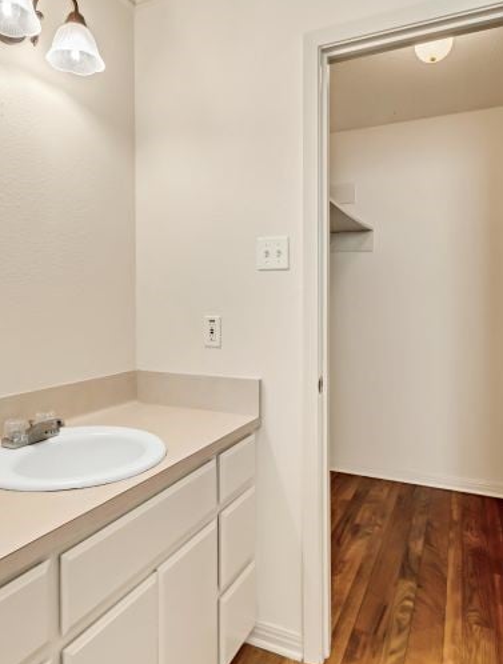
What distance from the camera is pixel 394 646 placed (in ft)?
5.64

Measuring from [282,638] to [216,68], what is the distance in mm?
1940

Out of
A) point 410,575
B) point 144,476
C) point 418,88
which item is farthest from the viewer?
point 418,88

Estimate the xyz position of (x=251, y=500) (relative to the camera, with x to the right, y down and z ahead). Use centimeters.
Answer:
(0, 56, 168)

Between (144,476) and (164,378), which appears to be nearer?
(144,476)

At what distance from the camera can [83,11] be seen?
5.92 feet

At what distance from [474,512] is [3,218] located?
9.12 feet

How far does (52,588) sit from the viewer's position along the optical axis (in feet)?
2.72

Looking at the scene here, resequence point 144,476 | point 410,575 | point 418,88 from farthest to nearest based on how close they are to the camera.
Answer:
point 418,88 → point 410,575 → point 144,476

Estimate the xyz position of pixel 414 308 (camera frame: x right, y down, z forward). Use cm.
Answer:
(105, -13, 348)

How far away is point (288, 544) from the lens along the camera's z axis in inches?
67.0

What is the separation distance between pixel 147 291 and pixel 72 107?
24.8 inches

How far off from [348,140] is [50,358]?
9.10ft

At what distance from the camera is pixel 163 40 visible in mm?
1984

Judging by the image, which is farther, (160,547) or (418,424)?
(418,424)

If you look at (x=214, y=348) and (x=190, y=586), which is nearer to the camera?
(x=190, y=586)

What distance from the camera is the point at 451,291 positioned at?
337 cm

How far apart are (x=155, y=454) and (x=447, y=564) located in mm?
1746

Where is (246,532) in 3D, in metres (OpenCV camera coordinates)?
(-0.02, 0.65, 1.62)

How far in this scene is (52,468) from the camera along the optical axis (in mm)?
1319

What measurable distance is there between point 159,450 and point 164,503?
0.13 metres

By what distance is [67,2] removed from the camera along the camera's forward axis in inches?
67.8

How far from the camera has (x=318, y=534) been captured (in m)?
1.67
